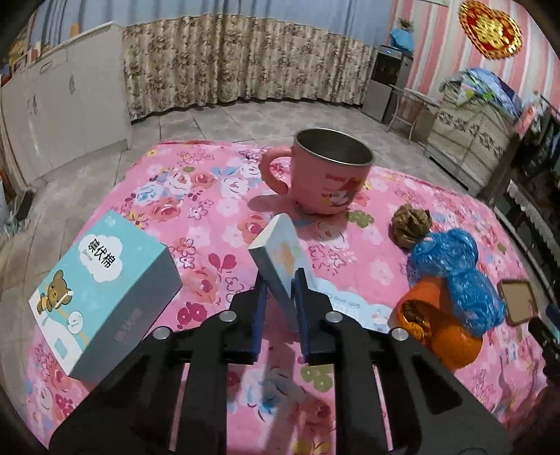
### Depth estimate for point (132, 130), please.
54 inches.

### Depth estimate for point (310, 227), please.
8 inches.

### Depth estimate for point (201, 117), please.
63 inches.

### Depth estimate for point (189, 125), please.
58 inches.

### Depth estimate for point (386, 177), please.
12 inches.

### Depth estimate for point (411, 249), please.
8 inches.

